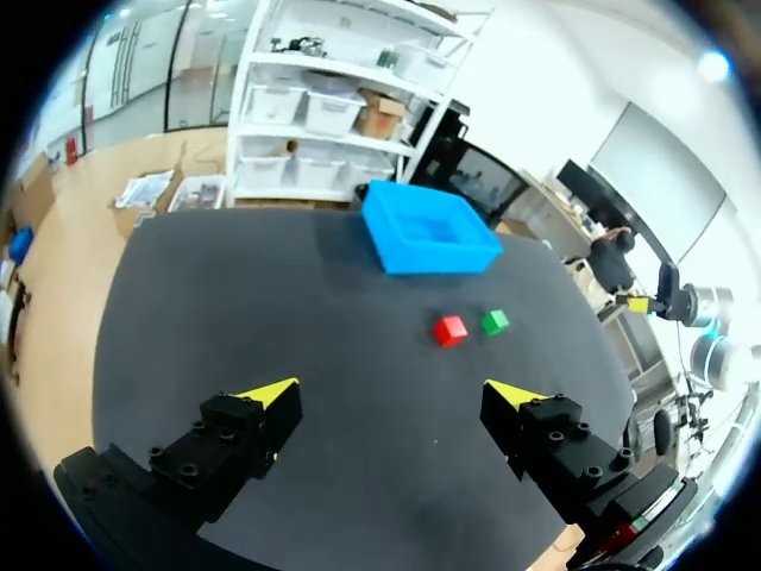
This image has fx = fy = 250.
1. Planning a pinch grasp on the red cube at (450, 332): how wide is it, in centimetres? Leave out the unit.
3.9
2. quick check: the red cube at (450, 332) or the blue plastic box at (426, 231) closer to cam?
red cube
